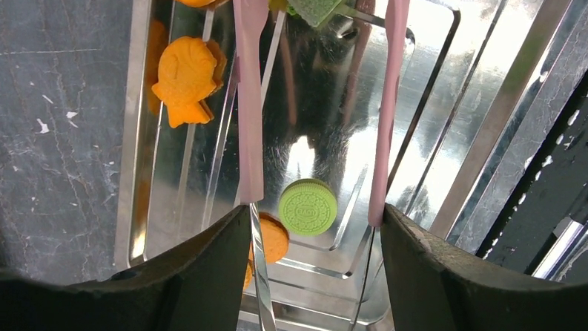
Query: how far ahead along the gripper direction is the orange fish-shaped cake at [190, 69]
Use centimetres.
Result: 9.4
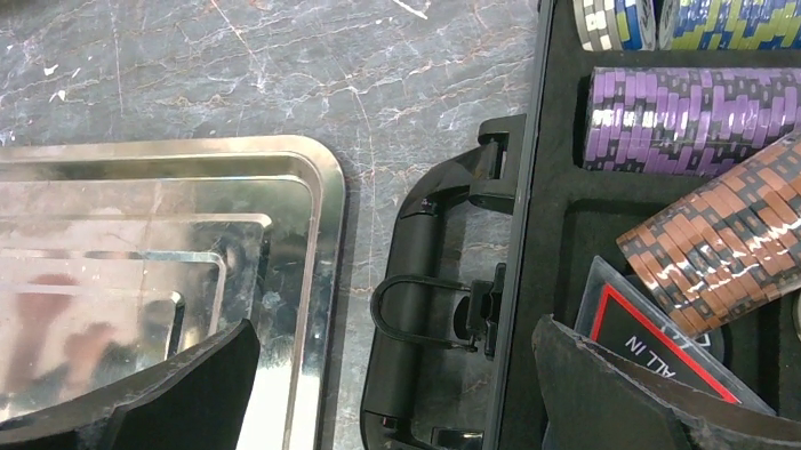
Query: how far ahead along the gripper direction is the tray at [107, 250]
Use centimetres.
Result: 10.6
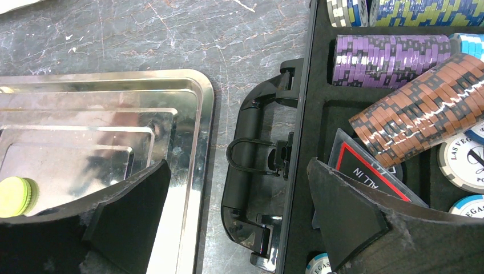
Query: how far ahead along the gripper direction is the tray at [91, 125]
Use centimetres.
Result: 10.7
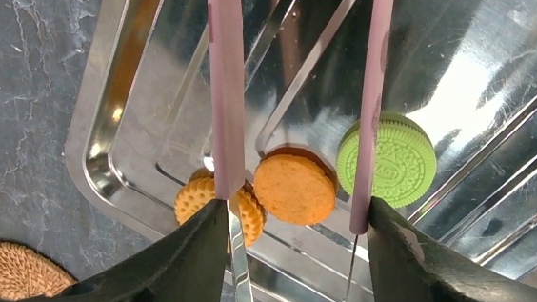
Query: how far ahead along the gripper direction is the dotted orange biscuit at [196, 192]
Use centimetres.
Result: 3.9
